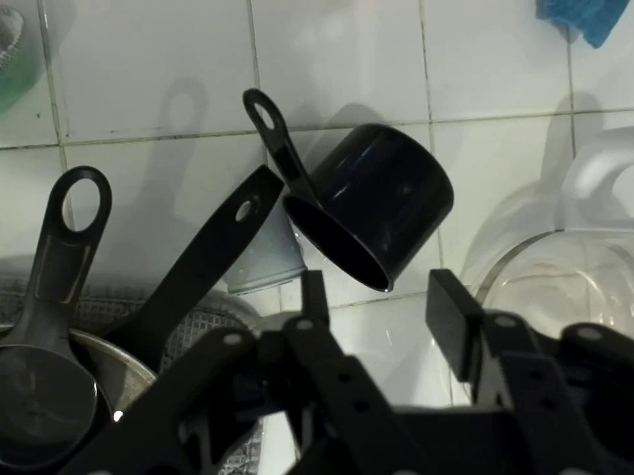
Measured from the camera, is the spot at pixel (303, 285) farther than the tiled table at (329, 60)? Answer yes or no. No.
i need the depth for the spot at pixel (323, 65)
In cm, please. 29.4cm.
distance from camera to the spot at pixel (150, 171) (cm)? 26.9cm.
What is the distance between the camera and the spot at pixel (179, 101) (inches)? 10.7in.
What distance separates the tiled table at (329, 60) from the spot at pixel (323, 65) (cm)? 0.5cm.
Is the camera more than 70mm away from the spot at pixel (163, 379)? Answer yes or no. Yes.
